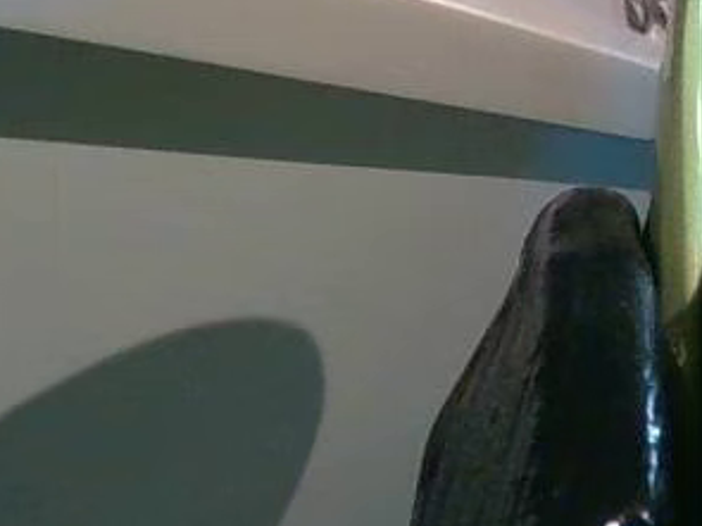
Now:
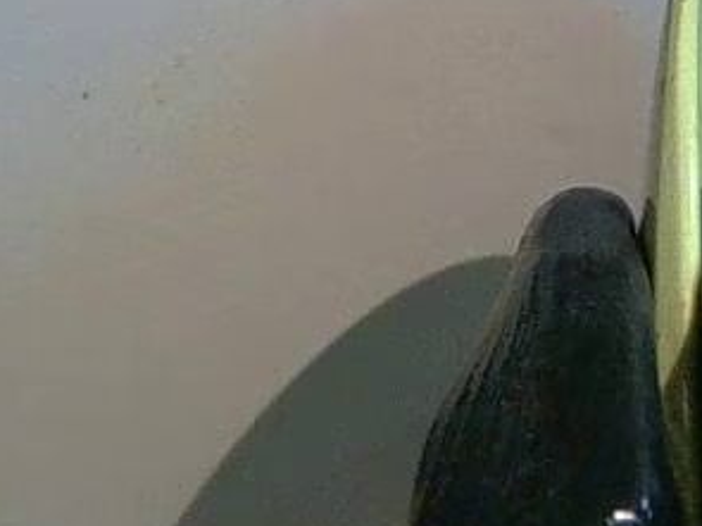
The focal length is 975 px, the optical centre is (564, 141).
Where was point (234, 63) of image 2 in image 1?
out of view
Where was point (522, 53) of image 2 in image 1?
[184, 266]
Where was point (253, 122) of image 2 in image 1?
out of view
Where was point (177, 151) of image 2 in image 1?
out of view
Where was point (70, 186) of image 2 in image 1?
out of view
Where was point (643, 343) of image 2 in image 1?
on the gripper
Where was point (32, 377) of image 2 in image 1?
out of view
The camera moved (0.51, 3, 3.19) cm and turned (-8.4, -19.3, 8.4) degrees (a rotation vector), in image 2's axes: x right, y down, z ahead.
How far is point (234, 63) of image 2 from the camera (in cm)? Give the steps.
Match in image 1: out of view, so can't triangulate
Depth ≈ 26.5 cm
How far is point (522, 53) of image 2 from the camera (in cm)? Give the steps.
Match in image 1: (184, 266)
Lens distortion: small
With the camera's turn undone = (184, 266) rotated by (8.4, 19.3, -8.4) degrees = (542, 145)
Parallax in y = 145 - 53 = 92 px
Pixels from centre = 145 - 141 = 4 px
Depth = (focal length · move down - pixels from centre · move ahead) / parallax = (975 · 3 - 4 · 3.19) / 92 = (2925 - 12.76) / 92 = 2912.24 / 92 = 31.7 cm
